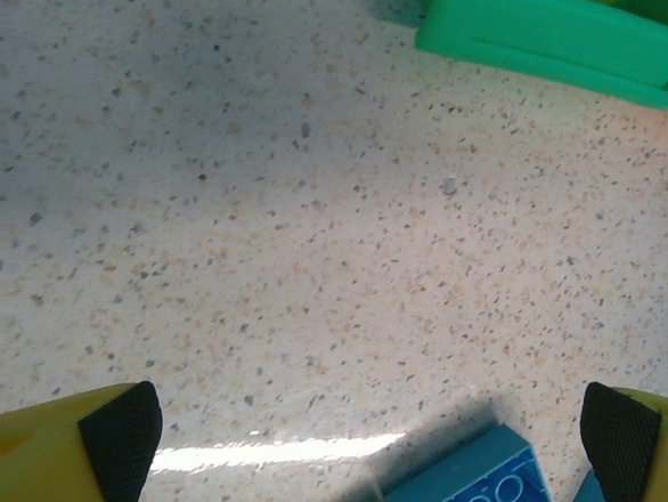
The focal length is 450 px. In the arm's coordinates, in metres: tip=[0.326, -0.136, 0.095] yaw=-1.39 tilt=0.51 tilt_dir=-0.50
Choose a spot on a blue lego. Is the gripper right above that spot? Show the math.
Blue lego: at (467, 492)
Going straight down, the gripper lands at: (299, 317)
Gap right in the image ~ 0.066 m
Gap up in the image ~ -0.075 m
Image right, in the arm's axes = (cos(yaw), sin(yaw)) = (cos(-1.39), sin(-1.39)) = (0.180, -0.984)
Image up, in the arm's axes = (-sin(yaw), cos(yaw)) = (0.984, 0.180)
Move = gap right * image right + gap up * image up = 0.066 * (0.180, -0.984) + (-0.075) * (0.984, 0.180) = (-0.062, -0.078) m
Goal = tip + move = (0.326, -0.136) + (-0.062, -0.078) = (0.264, -0.214) m
Distance to move = sqrt((-0.062)**2 + (-0.078)**2) = 0.100 m
Lined up (within 0.02 m)? 0.100 >= 0.02, so no
